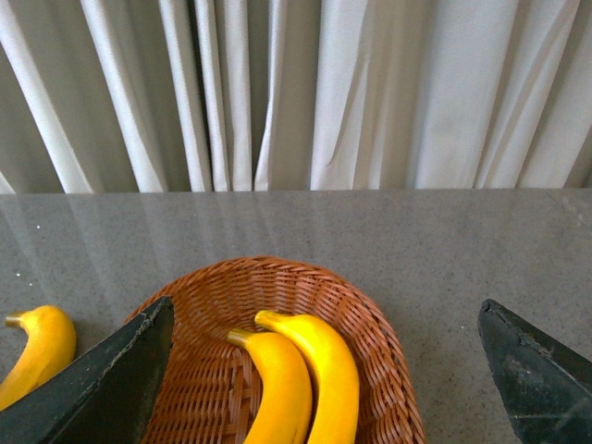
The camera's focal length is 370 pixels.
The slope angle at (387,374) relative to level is 61°.
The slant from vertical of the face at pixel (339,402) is 88°.
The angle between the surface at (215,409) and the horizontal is 2°.
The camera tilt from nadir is 57°.
